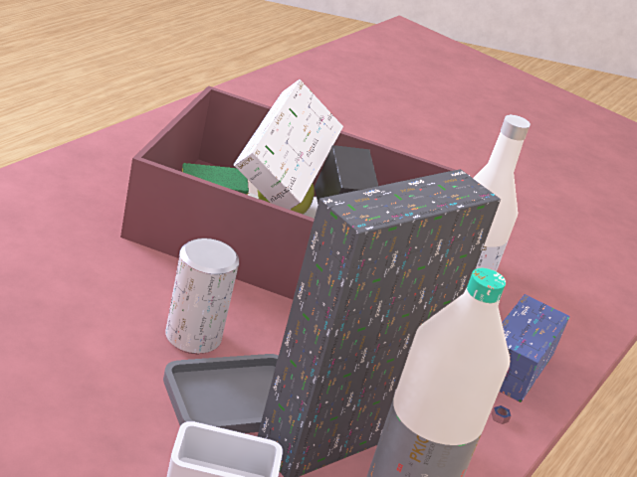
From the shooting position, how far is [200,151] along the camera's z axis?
63.96 inches

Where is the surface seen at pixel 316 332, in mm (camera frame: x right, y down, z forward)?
(-2, 89, 1038)

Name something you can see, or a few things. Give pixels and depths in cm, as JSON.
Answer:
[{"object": "bottle", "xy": [447, 387], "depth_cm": 95.6}, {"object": "box", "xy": [530, 343], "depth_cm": 131.4}]

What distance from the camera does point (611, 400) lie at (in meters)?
2.721

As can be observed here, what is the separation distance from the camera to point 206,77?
3755 millimetres

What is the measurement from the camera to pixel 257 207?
4.403 feet

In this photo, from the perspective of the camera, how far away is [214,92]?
1.572 metres

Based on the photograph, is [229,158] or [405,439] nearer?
[405,439]

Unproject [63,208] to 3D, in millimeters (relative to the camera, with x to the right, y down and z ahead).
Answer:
(-338, -40, 1450)

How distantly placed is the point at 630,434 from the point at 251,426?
1.694 m

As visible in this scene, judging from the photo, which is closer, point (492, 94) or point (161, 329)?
point (161, 329)

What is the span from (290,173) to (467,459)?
19.56 inches

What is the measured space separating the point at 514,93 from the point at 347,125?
1.450ft

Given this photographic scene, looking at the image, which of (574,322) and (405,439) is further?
(574,322)

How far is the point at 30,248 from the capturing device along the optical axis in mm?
1359

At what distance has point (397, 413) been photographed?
1.008 m

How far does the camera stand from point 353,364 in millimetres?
1076

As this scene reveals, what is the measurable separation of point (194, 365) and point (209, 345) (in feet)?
0.126
